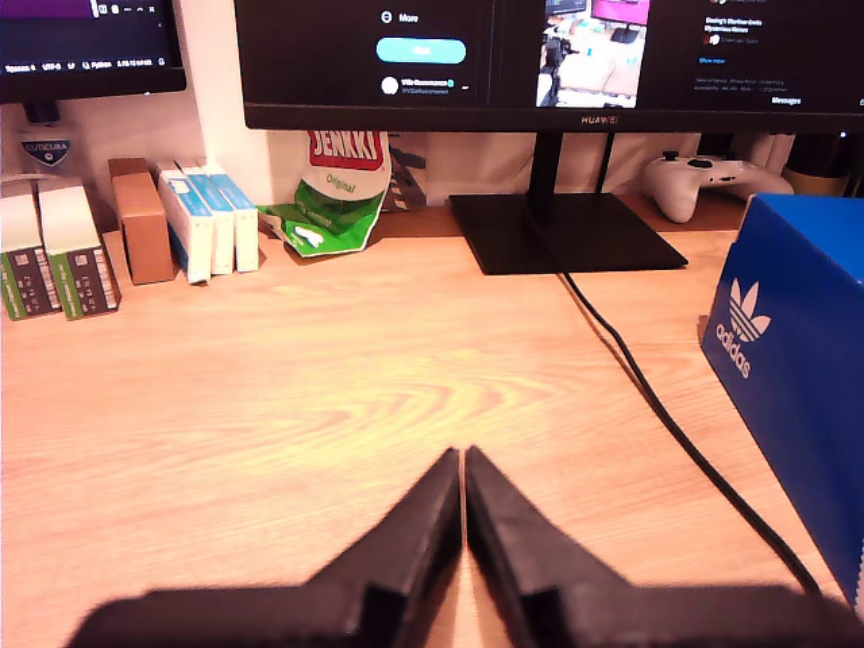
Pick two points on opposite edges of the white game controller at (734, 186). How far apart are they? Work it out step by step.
Actual span ≈ 15.9 cm
Endpoints: (644, 186), (791, 186)
Apparent span = 791 - 644 = 147 px
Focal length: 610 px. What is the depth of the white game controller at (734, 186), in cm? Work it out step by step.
Depth = focal length × actual span / apparent span = 610 × 15.9 / 147 = 66.0 cm
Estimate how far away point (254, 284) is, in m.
0.477
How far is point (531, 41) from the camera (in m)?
0.465
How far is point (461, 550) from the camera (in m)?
0.117
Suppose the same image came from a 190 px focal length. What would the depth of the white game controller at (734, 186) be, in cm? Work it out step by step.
Depth = focal length × actual span / apparent span = 190 × 15.9 / 147 = 20.6 cm
